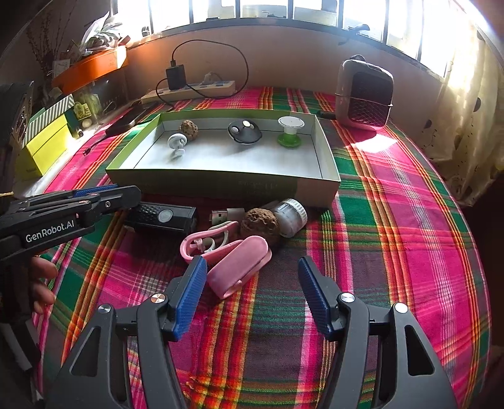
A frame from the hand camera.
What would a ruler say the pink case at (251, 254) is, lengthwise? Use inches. 1.9 in
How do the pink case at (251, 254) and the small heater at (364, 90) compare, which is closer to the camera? the pink case
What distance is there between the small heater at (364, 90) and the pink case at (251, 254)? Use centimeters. 32.4 cm
